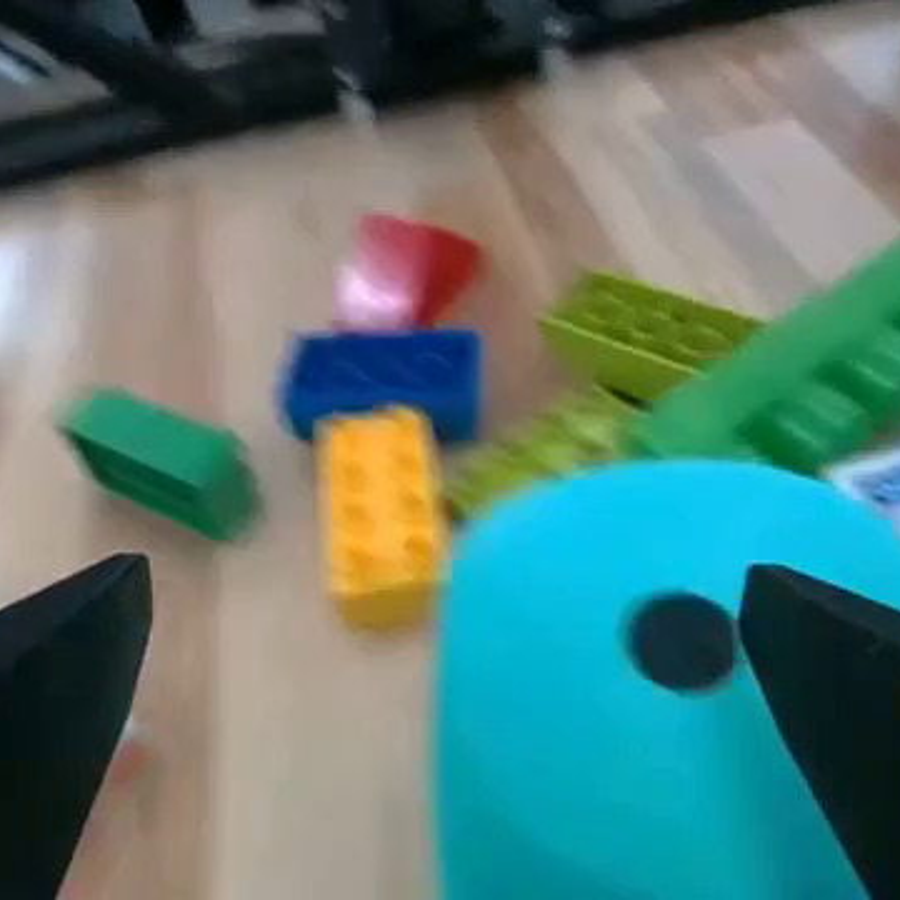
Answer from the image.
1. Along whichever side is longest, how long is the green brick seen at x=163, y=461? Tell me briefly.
About 68 millimetres, I think.
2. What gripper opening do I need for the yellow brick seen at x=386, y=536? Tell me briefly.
33 millimetres or so.
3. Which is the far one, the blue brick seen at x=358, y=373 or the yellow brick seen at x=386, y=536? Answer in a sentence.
That would be the blue brick.
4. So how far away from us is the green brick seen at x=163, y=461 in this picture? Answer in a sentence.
That's 243 millimetres.
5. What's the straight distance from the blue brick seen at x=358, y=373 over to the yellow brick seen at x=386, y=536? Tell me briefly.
About 67 millimetres, straight-line.
